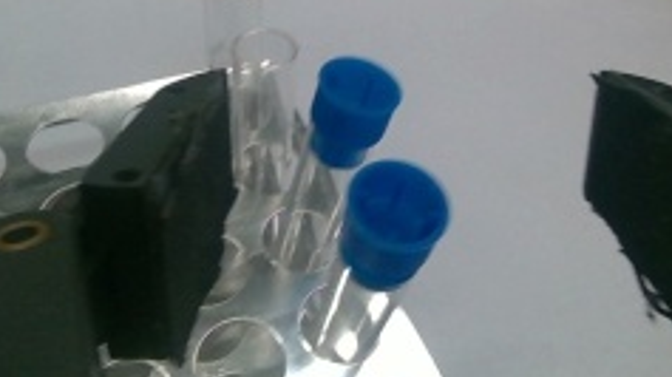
Q: What's the span of the blue cap located at [358, 94] along its longest direction? Tell me briefly.
A: Estimated 2 cm.
Q: Across, is the blue cap located at [358, 94] bigger than 3 cm? Reply YES or NO.
A: NO
